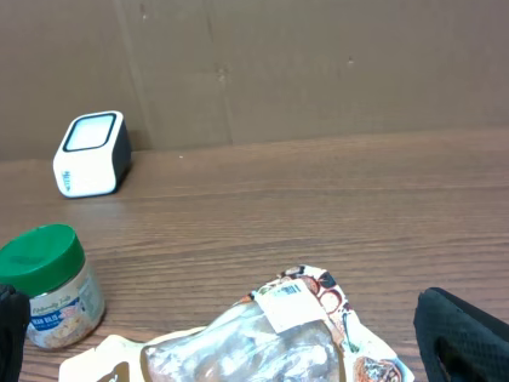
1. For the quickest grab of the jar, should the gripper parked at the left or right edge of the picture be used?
Left
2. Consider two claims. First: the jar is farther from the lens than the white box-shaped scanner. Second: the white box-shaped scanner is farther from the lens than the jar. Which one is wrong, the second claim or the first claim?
The first claim
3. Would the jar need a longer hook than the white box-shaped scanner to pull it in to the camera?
No
